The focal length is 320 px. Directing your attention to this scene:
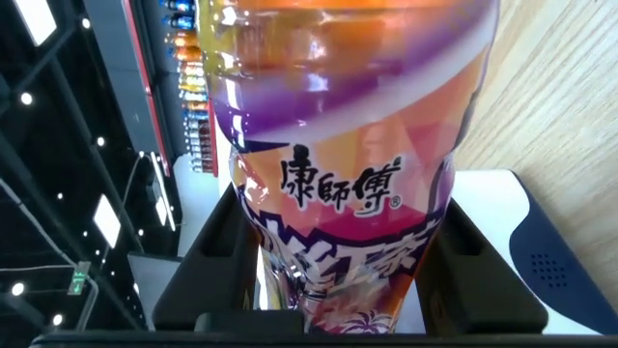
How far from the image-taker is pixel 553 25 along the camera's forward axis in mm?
156

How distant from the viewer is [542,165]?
6.42 inches

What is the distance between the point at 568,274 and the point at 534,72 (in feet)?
0.34

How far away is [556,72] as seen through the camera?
0.15 m

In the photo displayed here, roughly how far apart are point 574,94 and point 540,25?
44 millimetres

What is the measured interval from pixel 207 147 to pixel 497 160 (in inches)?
77.53

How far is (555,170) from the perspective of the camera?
0.511 feet

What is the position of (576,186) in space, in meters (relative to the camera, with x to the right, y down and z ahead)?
(0.123, 0.004, 0.145)

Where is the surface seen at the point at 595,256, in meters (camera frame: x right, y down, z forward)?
(0.127, 0.035, 0.141)

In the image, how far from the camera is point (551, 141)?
0.16 m

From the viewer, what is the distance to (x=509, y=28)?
183 millimetres

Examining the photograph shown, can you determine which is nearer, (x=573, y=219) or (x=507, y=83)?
(x=573, y=219)

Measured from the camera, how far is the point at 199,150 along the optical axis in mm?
1996

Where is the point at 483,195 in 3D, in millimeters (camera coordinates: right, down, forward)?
(81, 9, 147)

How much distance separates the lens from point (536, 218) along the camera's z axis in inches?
5.44

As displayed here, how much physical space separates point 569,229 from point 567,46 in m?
0.09

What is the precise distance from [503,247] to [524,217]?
2.2 cm

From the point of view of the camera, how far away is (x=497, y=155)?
192 millimetres

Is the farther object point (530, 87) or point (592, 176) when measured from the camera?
point (530, 87)
